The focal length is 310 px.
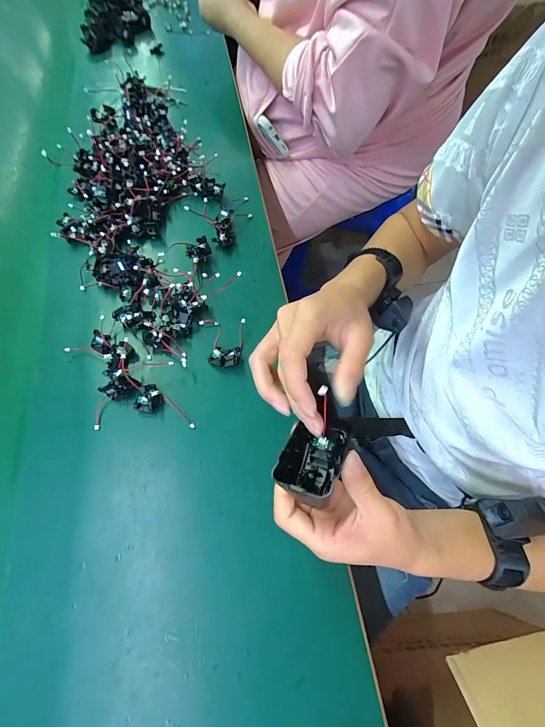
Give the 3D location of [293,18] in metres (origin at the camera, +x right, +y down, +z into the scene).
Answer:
(0.032, -0.517, 0.469)

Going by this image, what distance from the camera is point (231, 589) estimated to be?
277 millimetres

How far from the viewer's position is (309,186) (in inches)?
24.31

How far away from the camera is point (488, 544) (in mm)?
281

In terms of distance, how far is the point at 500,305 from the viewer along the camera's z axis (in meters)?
0.268

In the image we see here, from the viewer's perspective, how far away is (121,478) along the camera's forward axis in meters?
0.310

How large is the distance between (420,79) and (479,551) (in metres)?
0.559

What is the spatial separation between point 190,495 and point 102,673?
141 mm

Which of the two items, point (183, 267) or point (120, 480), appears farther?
point (183, 267)

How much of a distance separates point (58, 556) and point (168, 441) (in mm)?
132

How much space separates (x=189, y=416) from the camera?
0.337m

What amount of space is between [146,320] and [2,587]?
273 millimetres

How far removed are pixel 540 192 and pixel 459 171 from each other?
90 mm

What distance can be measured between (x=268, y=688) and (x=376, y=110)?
0.669 meters

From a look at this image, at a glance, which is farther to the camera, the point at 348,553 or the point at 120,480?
the point at 120,480

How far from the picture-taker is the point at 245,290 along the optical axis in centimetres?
40.4

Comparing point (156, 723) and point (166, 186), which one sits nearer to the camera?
point (156, 723)

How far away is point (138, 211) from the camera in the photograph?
426 millimetres

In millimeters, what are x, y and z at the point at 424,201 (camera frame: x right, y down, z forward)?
(165, -176, 340)

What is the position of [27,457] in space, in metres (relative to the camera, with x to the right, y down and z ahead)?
(-0.252, 0.097, 0.322)

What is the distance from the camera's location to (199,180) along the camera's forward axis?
456 millimetres
